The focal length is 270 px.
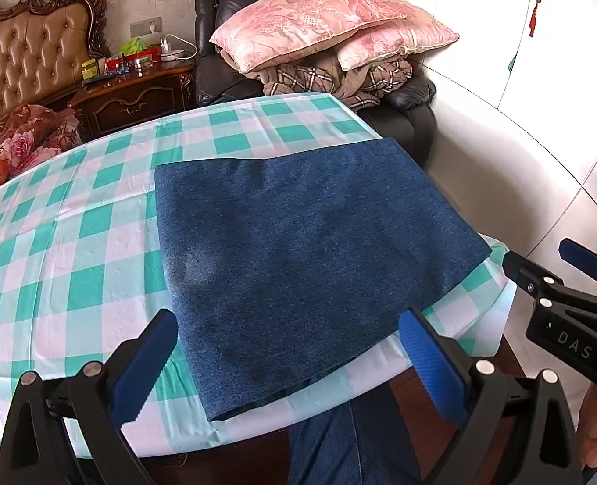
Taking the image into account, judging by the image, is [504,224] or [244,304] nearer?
[244,304]

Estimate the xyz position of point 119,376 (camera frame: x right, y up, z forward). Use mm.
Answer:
(-52, -40, 59)

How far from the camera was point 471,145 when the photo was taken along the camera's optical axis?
0.839 meters

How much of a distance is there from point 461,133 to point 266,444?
1.282 m

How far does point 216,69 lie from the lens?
2.521 feet

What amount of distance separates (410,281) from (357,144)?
0.630 feet

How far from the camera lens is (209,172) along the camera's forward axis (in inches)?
11.80

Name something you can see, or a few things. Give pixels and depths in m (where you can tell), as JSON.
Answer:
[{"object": "checked table", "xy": [49, 254]}, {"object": "nightstand", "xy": [133, 97], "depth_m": 0.847}, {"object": "bed", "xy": [5, 140]}]

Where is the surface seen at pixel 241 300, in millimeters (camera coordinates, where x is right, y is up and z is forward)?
(-47, -48, 216)

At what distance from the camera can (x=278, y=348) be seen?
0.191 m

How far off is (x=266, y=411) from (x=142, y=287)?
17.8 cm

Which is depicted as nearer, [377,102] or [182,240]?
[182,240]

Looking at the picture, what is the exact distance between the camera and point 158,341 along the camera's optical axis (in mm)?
85

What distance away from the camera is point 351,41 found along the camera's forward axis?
2.271ft

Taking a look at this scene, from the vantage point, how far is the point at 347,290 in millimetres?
230

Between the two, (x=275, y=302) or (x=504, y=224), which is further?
(x=504, y=224)

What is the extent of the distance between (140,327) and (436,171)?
3.931 ft

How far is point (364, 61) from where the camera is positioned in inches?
28.52
